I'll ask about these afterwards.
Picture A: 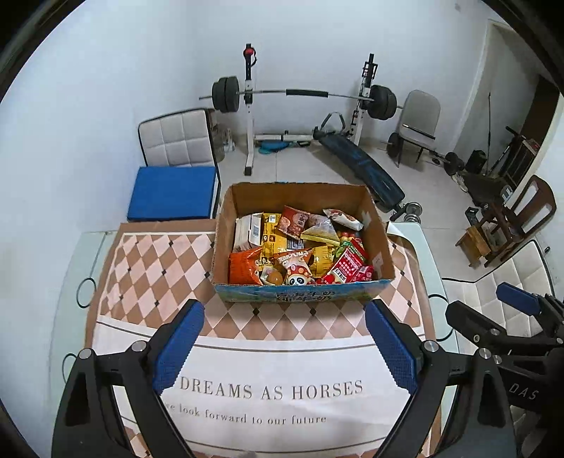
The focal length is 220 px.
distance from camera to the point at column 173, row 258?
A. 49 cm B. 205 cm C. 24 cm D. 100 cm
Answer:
A.
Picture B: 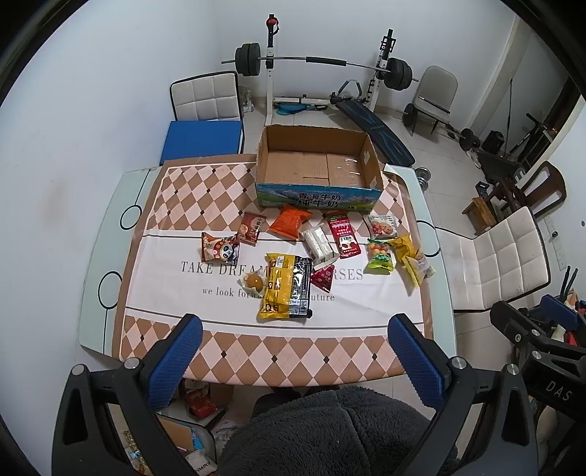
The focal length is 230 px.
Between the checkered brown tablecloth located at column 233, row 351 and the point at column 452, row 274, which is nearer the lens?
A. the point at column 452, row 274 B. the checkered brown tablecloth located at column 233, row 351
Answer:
B.
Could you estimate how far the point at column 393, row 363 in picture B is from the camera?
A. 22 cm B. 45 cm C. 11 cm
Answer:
B.
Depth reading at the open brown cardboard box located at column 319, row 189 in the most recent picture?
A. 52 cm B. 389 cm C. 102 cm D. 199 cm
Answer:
A.
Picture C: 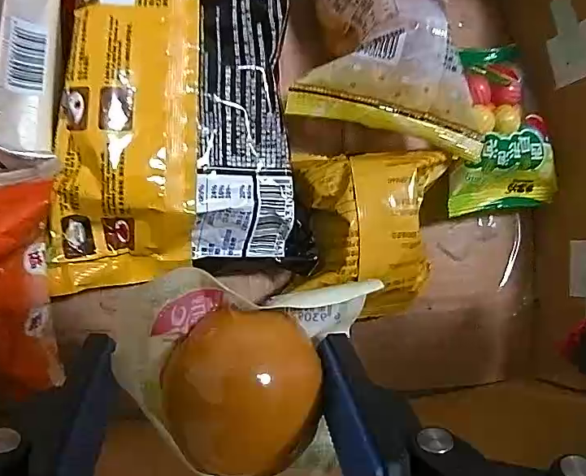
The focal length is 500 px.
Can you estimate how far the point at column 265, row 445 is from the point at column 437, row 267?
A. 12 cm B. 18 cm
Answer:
B.
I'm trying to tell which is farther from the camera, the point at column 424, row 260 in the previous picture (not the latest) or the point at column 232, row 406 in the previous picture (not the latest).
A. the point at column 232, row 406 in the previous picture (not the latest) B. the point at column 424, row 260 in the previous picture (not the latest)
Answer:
A.
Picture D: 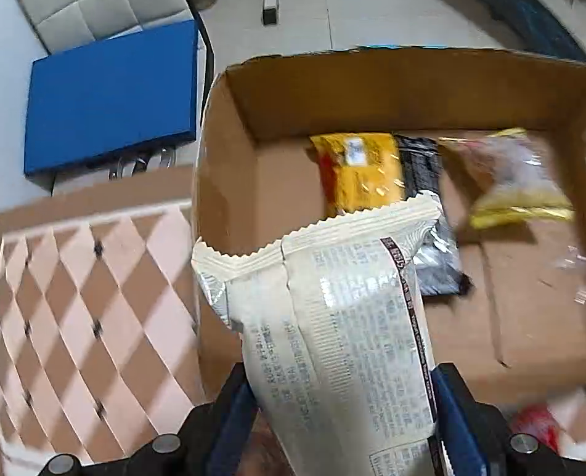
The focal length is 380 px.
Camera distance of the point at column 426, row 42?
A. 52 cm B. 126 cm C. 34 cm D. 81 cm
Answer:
B.
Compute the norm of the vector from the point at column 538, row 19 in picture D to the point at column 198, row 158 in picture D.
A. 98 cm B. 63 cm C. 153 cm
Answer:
C.
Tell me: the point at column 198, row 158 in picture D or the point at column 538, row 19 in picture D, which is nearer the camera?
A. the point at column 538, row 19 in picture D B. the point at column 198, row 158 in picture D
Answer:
B.
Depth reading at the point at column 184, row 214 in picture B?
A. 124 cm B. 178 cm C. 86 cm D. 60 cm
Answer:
D.
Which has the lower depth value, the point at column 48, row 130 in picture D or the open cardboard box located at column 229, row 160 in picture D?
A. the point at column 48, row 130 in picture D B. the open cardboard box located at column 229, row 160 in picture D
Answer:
B.
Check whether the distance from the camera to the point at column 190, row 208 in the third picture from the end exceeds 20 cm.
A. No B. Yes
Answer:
B.
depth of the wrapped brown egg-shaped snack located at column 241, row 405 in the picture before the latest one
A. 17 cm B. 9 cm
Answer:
B.
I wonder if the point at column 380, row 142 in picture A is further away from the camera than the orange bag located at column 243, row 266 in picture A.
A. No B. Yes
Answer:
B.
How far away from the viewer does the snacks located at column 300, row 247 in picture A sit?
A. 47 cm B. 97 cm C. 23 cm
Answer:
A.
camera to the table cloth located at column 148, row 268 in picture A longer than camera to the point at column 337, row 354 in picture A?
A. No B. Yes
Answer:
B.
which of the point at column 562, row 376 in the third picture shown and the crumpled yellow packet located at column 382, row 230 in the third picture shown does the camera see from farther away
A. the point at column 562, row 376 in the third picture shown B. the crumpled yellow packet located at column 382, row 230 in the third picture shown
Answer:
A.
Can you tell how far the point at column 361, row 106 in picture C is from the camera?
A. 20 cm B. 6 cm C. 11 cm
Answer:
A.
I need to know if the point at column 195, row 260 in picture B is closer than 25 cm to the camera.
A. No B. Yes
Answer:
A.
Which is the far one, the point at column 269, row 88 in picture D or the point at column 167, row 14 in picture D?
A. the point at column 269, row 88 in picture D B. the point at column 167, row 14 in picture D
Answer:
B.
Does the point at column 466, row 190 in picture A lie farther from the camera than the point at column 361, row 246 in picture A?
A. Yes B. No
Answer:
A.
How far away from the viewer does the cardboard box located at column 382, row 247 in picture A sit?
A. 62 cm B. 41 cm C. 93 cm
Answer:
B.
